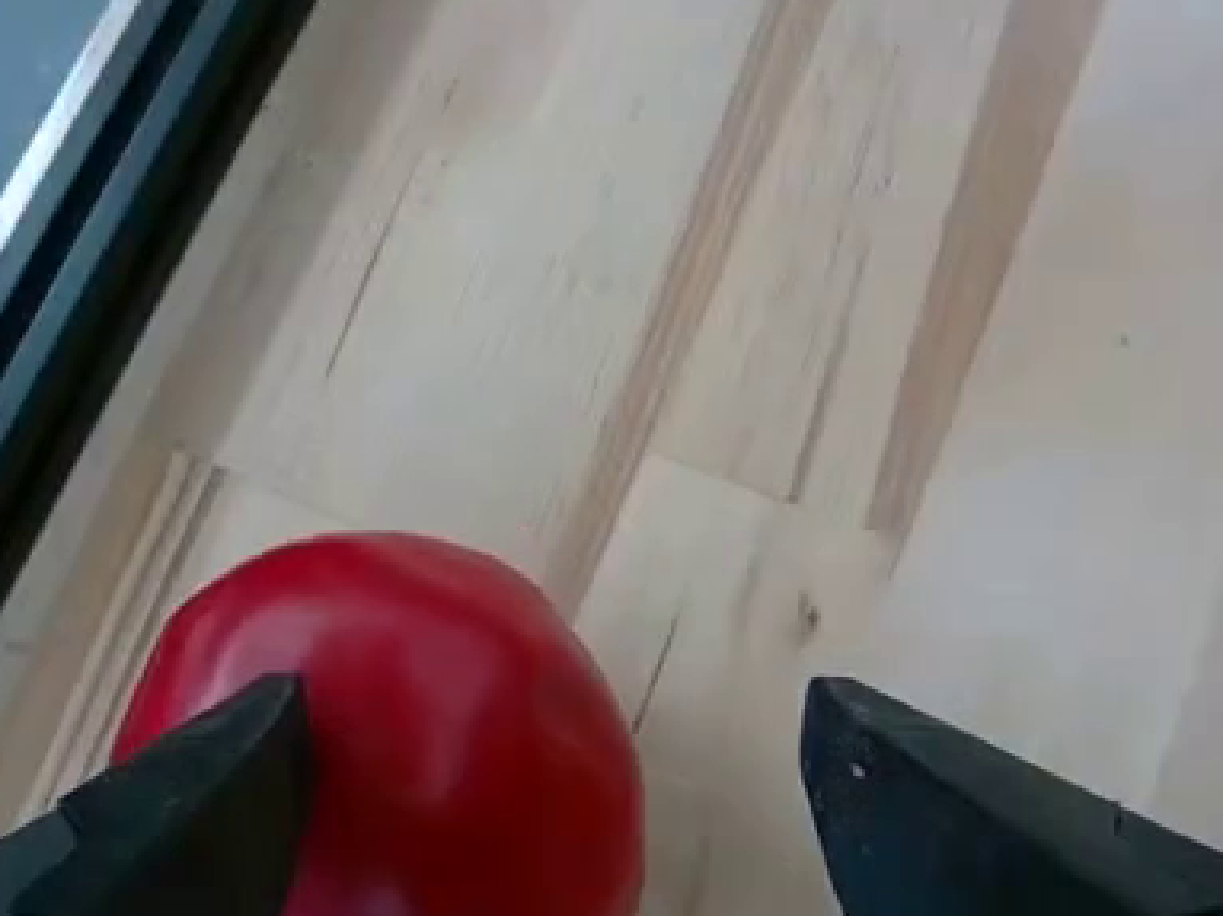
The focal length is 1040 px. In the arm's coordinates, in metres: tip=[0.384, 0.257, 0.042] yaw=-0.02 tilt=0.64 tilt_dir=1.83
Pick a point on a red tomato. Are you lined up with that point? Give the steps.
Red tomato: at (470, 872)
Where the gripper would land if it went straight down: (574, 735)
Error right in the picture ~ -0.011 m
Error up in the picture ~ -0.014 m
Picture right, in the arm's axes = (cos(yaw), sin(yaw)) = (cos(-0.02), sin(-0.02)) = (1.000, -0.020)
Picture up, in the arm's axes = (-sin(yaw), cos(yaw)) = (0.020, 1.000)
Move = error right * picture right + error up * picture up = -0.011 * (1.000, -0.020) + (-0.014) * (0.020, 1.000) = (-0.011, -0.014) m
Goal = tip + move = (0.384, 0.257) + (-0.011, -0.014) = (0.373, 0.243) m
Length of the move = sqrt((-0.011)**2 + (-0.014)**2) = 0.018 m
Lined up (within 0.02 m)? 0.018 < 0.02, so yes
